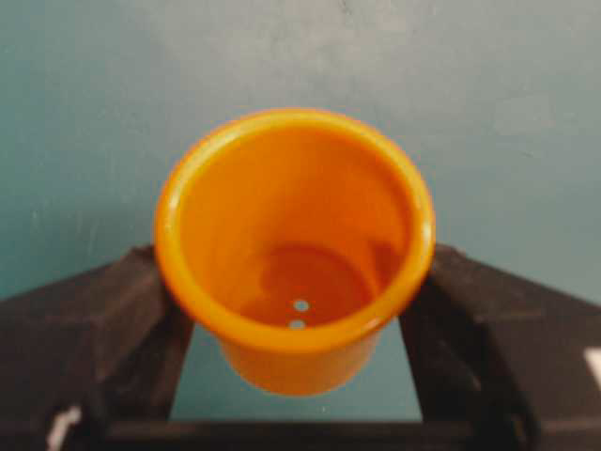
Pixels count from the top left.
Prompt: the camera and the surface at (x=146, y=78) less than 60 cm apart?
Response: yes

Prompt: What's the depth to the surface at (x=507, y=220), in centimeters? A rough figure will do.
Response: 23

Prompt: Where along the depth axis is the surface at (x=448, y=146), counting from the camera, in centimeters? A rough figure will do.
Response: 24

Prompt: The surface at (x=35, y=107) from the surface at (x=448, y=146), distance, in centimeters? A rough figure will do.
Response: 17

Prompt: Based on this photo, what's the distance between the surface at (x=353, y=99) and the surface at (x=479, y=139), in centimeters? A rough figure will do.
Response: 5

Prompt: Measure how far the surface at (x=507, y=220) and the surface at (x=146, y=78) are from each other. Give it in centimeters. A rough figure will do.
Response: 16

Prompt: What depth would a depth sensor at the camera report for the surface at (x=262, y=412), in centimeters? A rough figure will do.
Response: 21

